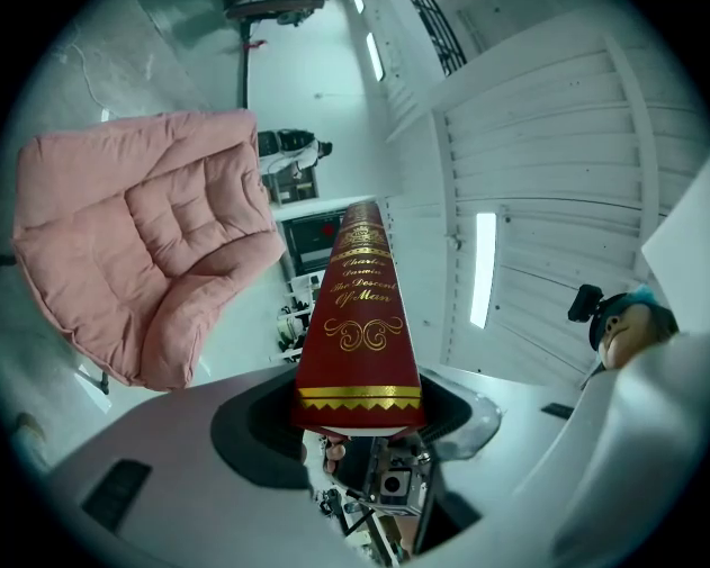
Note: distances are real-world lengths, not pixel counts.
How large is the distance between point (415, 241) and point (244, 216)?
2.915 meters

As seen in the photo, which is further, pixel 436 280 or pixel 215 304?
pixel 436 280

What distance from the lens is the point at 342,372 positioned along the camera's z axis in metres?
0.066

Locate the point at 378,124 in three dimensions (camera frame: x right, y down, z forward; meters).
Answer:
(0.406, -2.845, 2.327)

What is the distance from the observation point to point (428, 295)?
3057 millimetres

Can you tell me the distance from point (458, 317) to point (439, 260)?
0.963m

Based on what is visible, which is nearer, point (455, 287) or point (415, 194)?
point (455, 287)

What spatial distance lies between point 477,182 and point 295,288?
4.731m

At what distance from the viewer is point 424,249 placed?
2.792 m

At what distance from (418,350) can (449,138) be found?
4.257 meters

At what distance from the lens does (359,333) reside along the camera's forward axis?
0.077 m

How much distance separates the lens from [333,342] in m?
0.076

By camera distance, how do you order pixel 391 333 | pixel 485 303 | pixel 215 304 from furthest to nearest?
pixel 485 303
pixel 215 304
pixel 391 333

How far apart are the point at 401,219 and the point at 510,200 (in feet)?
7.046

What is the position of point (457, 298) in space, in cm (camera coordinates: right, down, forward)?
(154.8, 22.8, 234.0)

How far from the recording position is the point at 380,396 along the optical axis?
0.060 meters

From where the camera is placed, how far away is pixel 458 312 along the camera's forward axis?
2376 mm

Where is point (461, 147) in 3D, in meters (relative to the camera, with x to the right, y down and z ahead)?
(1.263, -1.616, 1.477)

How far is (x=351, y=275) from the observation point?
0.101m

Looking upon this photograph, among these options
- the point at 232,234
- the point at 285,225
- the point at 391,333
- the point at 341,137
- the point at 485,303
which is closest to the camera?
the point at 391,333

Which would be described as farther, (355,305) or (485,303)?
(485,303)

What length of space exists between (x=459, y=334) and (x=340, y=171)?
3316 mm

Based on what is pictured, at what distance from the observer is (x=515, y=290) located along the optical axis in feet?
4.653
